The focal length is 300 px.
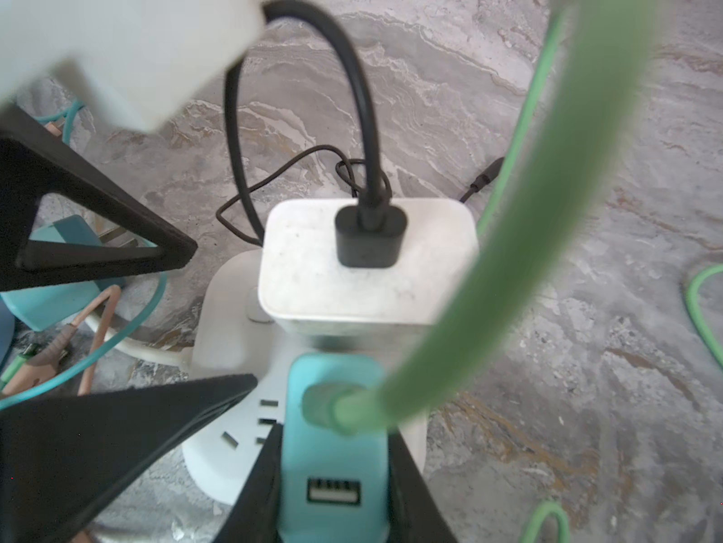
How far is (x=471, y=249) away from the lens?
0.08 m

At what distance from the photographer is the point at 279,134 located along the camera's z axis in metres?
0.20

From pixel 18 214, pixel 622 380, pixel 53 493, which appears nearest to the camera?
pixel 53 493

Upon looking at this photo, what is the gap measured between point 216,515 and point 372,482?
0.11m

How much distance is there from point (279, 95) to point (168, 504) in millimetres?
231

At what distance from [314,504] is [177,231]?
0.12 meters

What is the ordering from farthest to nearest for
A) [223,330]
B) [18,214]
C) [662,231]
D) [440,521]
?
1. [662,231]
2. [223,330]
3. [18,214]
4. [440,521]

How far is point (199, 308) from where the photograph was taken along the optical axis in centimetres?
15.9

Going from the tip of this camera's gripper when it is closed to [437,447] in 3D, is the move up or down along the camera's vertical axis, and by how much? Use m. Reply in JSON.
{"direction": "down", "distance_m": 0.027}

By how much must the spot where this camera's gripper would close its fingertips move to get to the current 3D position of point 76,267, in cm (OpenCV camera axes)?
(-10.1, -5.0, 1.4)

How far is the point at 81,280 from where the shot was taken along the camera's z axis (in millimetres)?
112

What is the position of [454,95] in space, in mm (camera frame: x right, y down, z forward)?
(60, -109, 208)

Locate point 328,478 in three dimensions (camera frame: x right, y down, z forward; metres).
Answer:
(-0.008, 0.045, 0.071)

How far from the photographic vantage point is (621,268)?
176mm

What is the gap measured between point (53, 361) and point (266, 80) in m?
0.21

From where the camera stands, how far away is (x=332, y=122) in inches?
7.85

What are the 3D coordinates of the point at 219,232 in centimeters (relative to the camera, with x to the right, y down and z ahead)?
(-8.6, -2.2, 17.3)

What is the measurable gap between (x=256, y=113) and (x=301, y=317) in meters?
0.18

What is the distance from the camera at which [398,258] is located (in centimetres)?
7.7

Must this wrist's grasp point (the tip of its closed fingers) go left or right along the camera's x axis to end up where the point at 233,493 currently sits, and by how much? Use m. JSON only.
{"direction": "left", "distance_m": 0.034}

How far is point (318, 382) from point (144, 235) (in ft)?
0.32

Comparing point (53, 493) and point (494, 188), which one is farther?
point (494, 188)

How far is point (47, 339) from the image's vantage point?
0.15 meters

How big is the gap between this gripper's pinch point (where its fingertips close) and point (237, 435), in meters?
0.04

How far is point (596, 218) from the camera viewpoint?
0.603ft

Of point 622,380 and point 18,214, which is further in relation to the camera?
point 622,380

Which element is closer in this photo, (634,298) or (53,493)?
(53,493)
